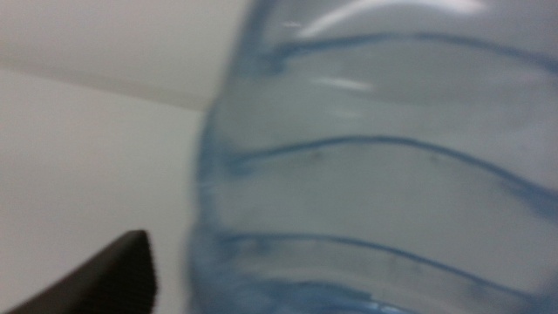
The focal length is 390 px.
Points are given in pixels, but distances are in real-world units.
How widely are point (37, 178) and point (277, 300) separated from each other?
15.3 centimetres

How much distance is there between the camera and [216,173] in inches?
9.64

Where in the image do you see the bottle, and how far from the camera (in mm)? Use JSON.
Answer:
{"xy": [375, 174], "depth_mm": 250}

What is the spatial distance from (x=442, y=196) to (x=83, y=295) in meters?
0.203

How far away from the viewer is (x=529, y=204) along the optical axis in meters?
0.228

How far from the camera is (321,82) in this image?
1.036 ft

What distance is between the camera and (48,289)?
0.089 metres

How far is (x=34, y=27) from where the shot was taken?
0.382m

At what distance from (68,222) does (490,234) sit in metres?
0.215

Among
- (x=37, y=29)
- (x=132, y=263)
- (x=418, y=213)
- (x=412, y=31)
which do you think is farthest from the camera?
(x=37, y=29)

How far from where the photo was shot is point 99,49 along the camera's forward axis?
1.211 feet

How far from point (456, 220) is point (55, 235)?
20.5 cm

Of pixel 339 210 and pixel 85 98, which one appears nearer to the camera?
pixel 339 210

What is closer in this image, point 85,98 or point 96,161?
point 96,161

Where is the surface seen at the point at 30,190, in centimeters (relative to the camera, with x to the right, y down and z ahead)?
(-13.2, 1.7, 21.6)

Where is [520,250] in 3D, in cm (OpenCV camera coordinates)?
(12.4, 4.6, 19.8)

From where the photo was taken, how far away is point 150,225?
7.82 inches

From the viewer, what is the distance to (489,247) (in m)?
0.198
